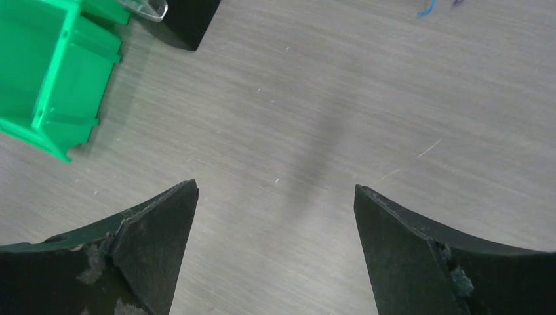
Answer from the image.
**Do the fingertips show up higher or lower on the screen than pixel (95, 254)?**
higher

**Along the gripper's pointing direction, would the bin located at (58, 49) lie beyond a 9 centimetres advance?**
yes

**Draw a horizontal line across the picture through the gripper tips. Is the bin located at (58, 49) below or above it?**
above

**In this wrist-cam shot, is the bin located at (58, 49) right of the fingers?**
no

